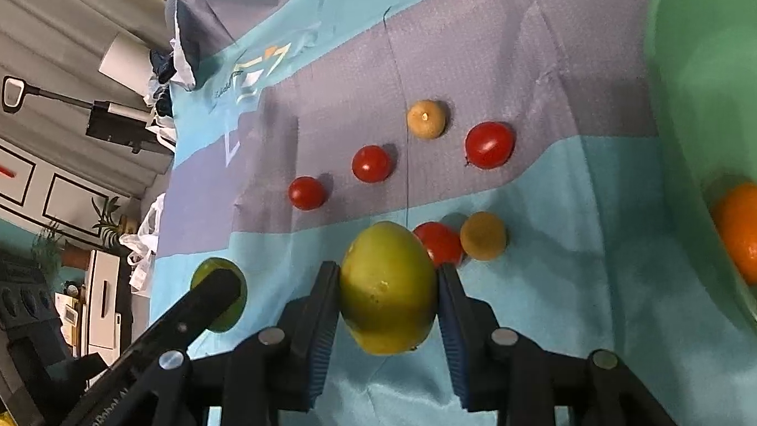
dist the green fruit at (387, 273) to the small tan round fruit at (483, 233)?
Answer: distance from the green fruit at (387, 273) to the small tan round fruit at (483, 233) is roughly 3.2 inches
What's the small tan round fruit at (483, 233)'s width?
Answer: The real-world width of the small tan round fruit at (483, 233) is close to 1.0 inches.
How far is the small tan round fruit at (483, 233) from me, looking through this camera?
Answer: From the lens, the small tan round fruit at (483, 233) is about 6.7 inches away.
